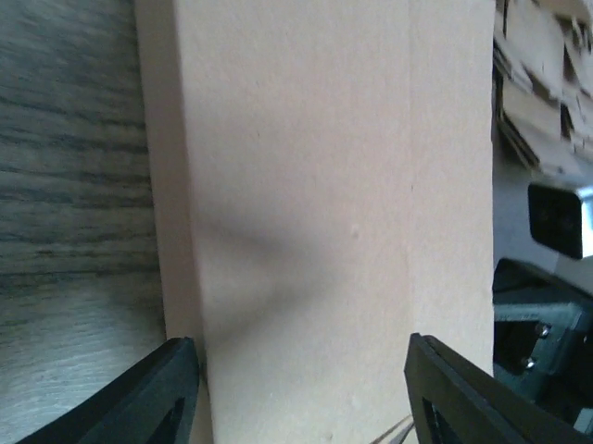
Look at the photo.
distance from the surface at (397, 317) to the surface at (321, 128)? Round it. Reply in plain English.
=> My estimate is 7 centimeters.
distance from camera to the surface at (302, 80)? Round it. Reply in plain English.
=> Maybe 10 centimeters.
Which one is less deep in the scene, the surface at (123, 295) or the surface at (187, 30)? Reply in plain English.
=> The nearer one is the surface at (187, 30).
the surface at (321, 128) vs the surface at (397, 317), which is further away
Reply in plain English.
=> The surface at (397, 317) is further.
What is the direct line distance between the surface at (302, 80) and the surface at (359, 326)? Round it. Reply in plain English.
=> 8 centimeters or so.
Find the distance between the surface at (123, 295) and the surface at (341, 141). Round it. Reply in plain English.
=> About 9 centimeters, straight-line.
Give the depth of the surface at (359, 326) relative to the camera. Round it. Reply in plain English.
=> Maybe 12 centimeters.
